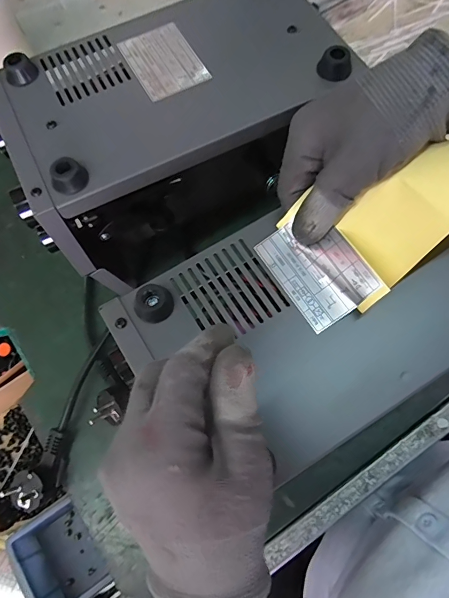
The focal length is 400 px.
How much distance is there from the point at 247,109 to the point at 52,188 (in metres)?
0.22

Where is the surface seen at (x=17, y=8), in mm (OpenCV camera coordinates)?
(-323, -451, 655)

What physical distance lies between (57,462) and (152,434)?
266 millimetres

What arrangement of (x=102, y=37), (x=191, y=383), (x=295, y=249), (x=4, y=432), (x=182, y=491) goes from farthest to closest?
(x=4, y=432), (x=102, y=37), (x=295, y=249), (x=191, y=383), (x=182, y=491)

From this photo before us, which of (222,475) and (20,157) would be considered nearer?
(222,475)

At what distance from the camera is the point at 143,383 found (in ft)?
0.61

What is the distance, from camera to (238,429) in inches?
6.78

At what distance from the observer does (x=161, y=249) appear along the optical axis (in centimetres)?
46.1

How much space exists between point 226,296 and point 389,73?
0.503 ft

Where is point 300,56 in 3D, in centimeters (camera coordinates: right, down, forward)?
(7.3, -23.2, 40.0)

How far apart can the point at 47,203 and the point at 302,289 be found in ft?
0.60

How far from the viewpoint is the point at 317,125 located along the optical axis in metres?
0.24

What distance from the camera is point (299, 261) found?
0.27 metres

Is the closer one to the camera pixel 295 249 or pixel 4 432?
pixel 295 249

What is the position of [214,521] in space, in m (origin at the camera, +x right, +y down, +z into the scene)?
(-0.004, 0.091, 0.158)

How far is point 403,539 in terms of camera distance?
9.55 inches

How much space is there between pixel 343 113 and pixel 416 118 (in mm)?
38

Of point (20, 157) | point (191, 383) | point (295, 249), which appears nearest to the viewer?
point (191, 383)

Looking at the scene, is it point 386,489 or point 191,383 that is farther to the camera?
point 386,489

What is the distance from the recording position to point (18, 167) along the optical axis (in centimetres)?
29.5

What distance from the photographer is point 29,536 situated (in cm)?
41.8

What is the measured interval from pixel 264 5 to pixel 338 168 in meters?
0.24

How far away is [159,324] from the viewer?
0.854 ft
